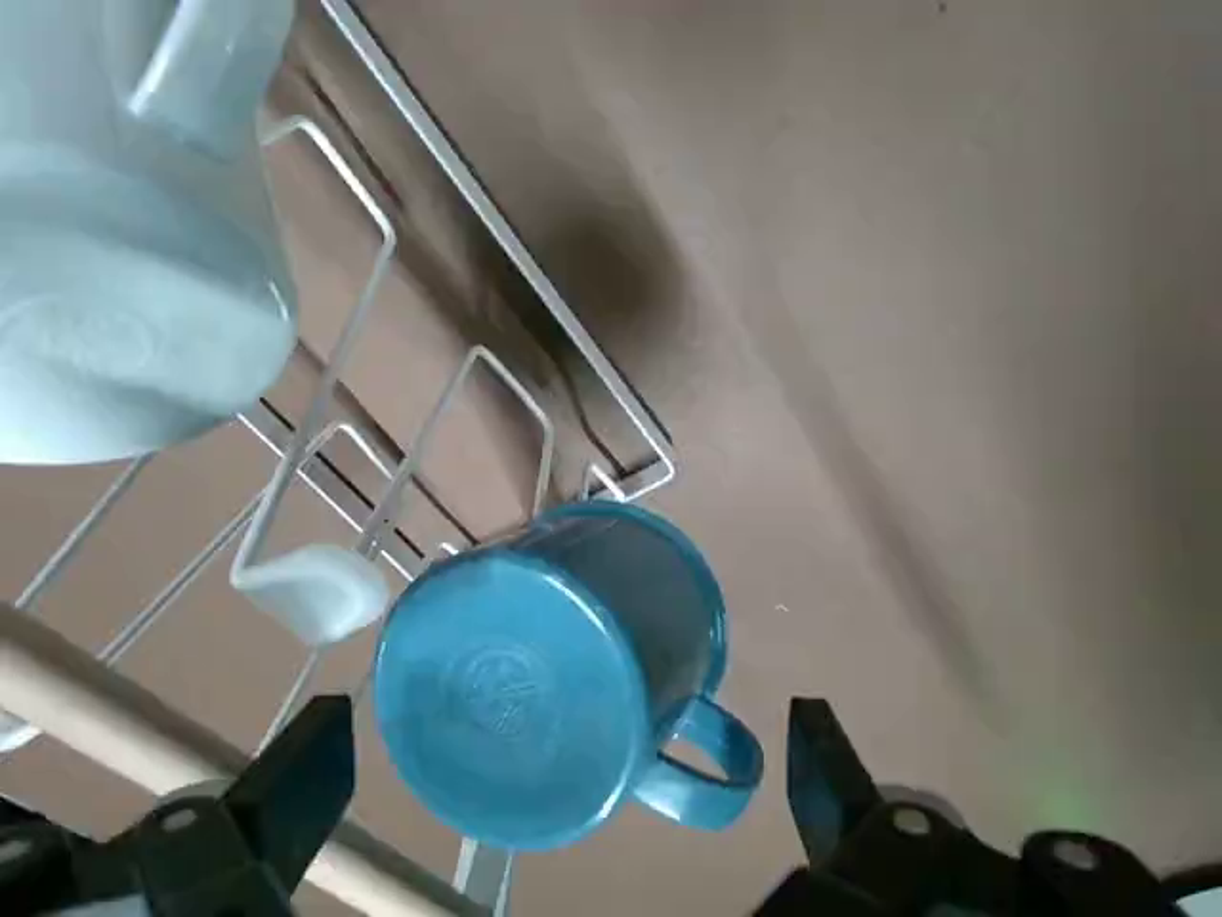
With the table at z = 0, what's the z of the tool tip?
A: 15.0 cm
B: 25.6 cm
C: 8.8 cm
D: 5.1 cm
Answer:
A
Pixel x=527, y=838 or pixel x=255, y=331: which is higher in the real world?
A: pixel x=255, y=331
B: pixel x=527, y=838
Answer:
B
